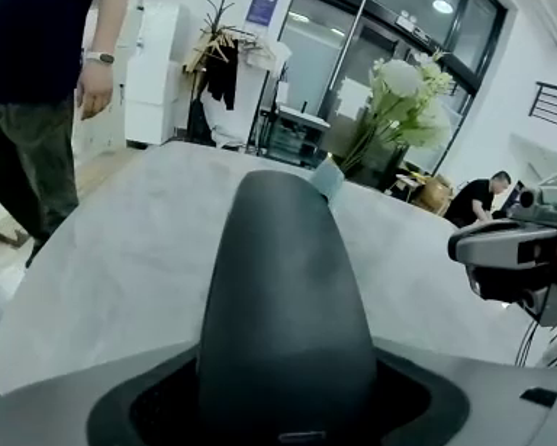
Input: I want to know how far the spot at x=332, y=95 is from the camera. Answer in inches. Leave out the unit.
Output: 118.3
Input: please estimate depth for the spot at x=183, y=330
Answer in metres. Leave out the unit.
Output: 0.174
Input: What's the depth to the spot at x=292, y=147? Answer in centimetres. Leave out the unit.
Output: 337.5
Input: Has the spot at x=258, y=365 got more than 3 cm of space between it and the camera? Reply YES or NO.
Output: YES
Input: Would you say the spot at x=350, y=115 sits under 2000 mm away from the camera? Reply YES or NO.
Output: NO
